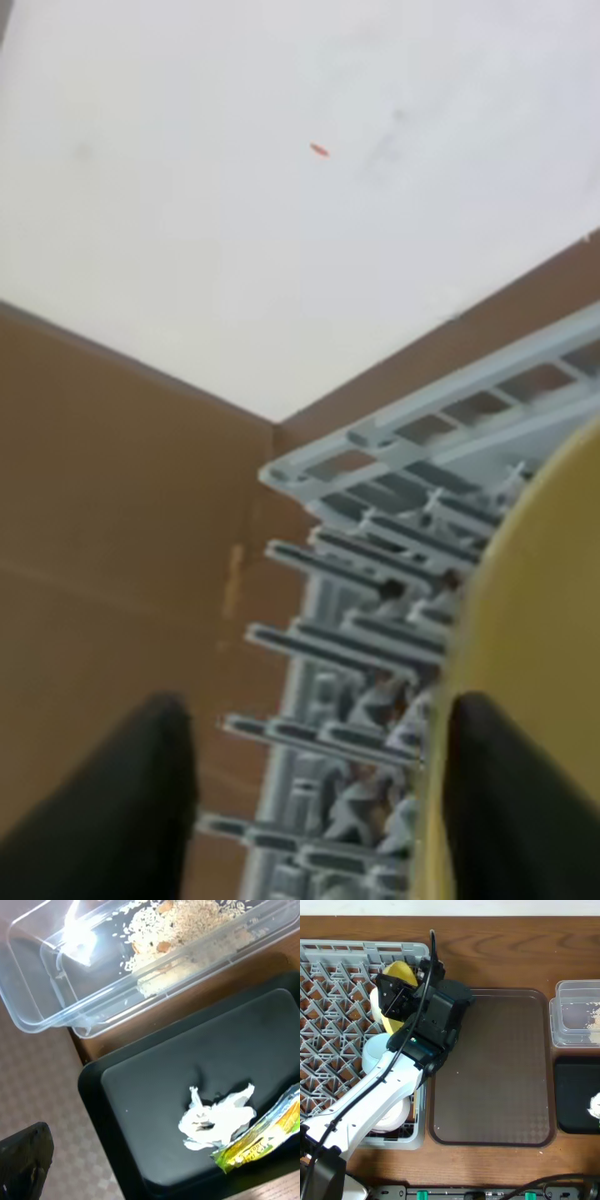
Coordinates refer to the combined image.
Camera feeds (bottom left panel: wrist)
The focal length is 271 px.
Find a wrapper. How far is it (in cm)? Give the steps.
Position in the image: (272, 1129)
Edge pixels: (261, 1117), (282, 1143)
Apparent size = √((282 − 261)² + (1143 − 1117)²) = 33 px
Real size ≈ 3.5 cm
Distance from the camera = focal length × real size ÷ apparent size = 271 × 3.5 ÷ 33 = 28.7 cm
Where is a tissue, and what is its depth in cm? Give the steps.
Position in the image: (214, 1118)
Edge pixels: (180, 1120), (256, 1115)
Apparent size = √((256 − 180)² + (1120 − 1115)²) = 76 px
Real size ≈ 8.3 cm
Distance from the camera = focal length × real size ÷ apparent size = 271 × 8.3 ÷ 76 = 29.6 cm
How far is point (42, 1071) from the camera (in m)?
0.343
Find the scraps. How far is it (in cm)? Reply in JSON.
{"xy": [184, 924], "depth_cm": 31.8}
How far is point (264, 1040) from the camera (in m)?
0.308
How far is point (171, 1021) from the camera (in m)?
0.323
